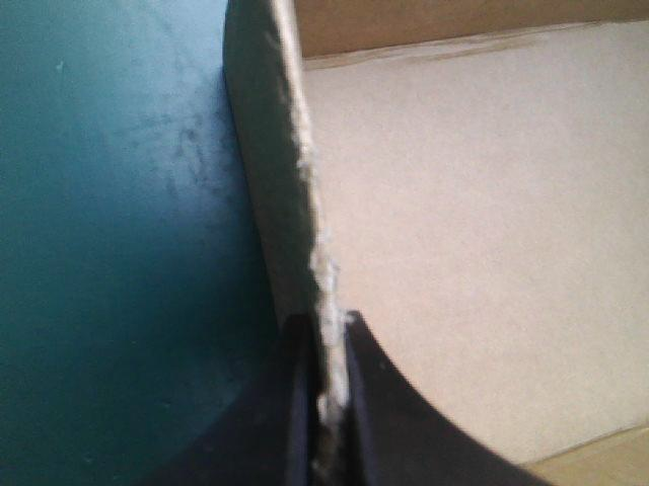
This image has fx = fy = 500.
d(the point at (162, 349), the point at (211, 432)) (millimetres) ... 104
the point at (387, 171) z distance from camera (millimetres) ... 186
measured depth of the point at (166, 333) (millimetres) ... 168
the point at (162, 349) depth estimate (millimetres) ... 168
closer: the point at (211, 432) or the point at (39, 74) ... point at (211, 432)
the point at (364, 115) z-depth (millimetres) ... 182
